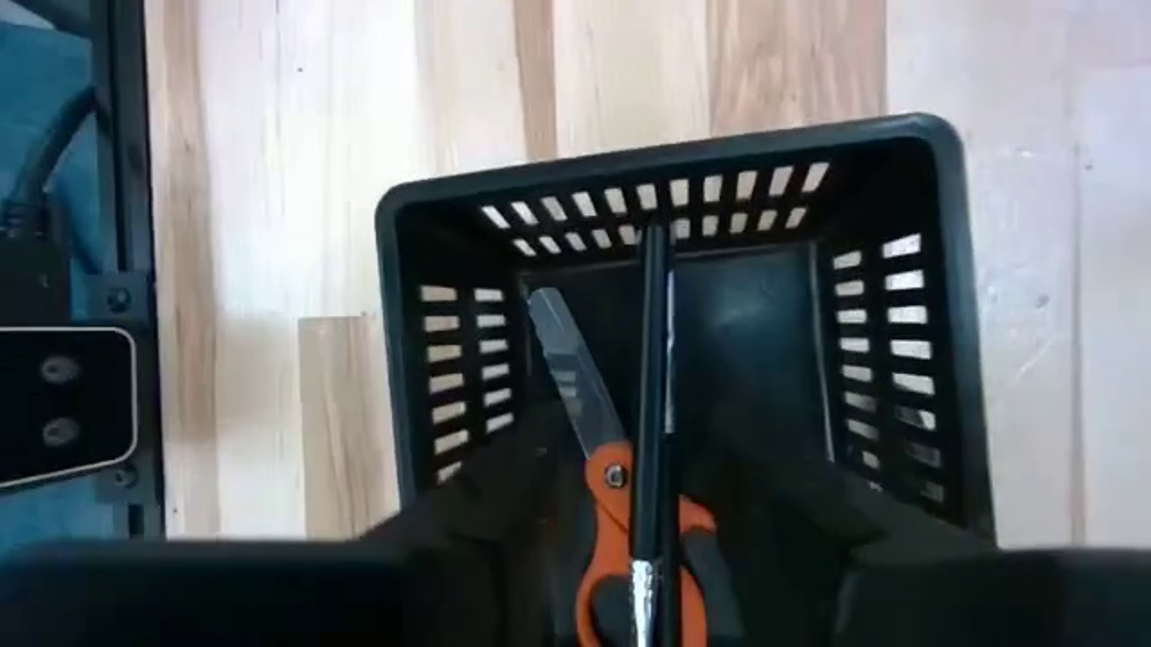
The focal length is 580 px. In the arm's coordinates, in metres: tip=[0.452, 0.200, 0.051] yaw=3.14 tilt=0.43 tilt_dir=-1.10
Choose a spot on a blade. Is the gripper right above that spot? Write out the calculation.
Blade: pixel (572, 369)
Spot straight below the gripper: (632, 423)
Error right in the image ≈ -0.021 m
Error up in the image ≈ 0.007 m
Image right, in the arm's axes = (cos(yaw), sin(yaw)) = (cos(3.14), sin(3.14)) = (-1.000, 0.002)
Image up, in the arm's axes = (-sin(yaw), cos(yaw)) = (-0.002, -1.000)
Move = error right * image right + error up * image up = -0.021 * (-1.000, 0.002) + 0.007 * (-0.002, -1.000) = (0.021, -0.007) m
Goal = tip + move = (0.452, 0.200) + (0.021, -0.007) = (0.473, 0.193) m
Length of the move = sqrt(0.021^2 + (-0.007)^2) = 0.022 m
Lined up (within 0.02 m)? 0.022 >= 0.02, so no
